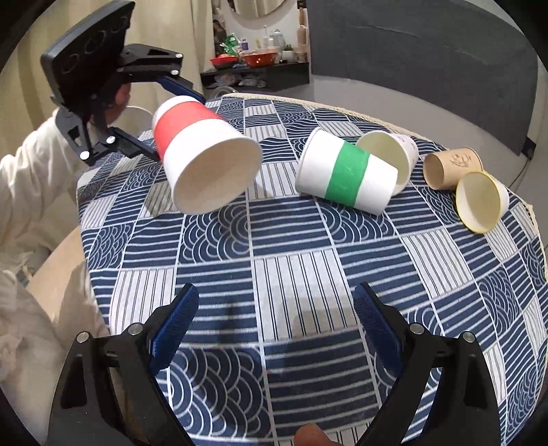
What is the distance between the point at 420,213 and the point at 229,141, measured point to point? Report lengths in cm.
roughly 22.0 cm
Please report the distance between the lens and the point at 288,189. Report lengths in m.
roughly 0.243 m
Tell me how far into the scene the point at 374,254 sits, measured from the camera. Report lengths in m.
roughly 0.176 m
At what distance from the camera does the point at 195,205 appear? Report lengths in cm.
roughly 13.6 cm
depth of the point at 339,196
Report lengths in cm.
roughly 19.3 cm
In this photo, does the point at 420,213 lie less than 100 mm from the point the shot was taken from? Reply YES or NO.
NO
